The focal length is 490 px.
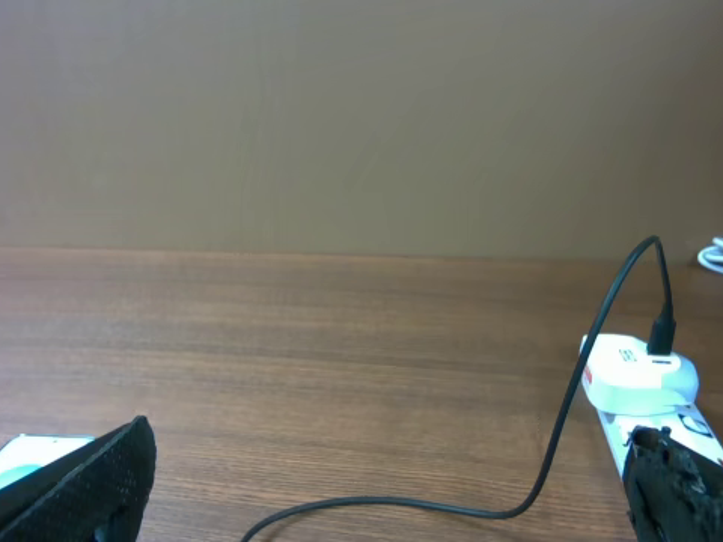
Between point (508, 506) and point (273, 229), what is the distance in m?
0.466

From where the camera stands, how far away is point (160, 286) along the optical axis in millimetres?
593

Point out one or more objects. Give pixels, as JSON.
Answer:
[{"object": "cable", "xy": [568, 402]}]

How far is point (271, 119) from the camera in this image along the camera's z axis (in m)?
0.597

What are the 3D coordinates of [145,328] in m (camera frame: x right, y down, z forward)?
(-0.216, 0.058, 0.504)

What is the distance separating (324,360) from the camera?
440 mm

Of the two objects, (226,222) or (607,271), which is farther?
(226,222)

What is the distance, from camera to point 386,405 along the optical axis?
0.383 m

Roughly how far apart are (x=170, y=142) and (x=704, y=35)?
24.47 inches

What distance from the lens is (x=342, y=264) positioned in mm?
630

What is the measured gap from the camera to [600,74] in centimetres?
51.8

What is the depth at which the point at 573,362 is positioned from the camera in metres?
0.420

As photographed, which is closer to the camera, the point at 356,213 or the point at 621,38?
the point at 621,38

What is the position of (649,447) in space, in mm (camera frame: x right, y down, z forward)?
(52, 32, 84)

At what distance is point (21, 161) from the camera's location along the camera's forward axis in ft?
2.207

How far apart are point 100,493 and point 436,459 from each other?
0.281 meters

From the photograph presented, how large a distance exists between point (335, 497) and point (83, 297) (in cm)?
41.6

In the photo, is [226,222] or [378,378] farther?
[226,222]
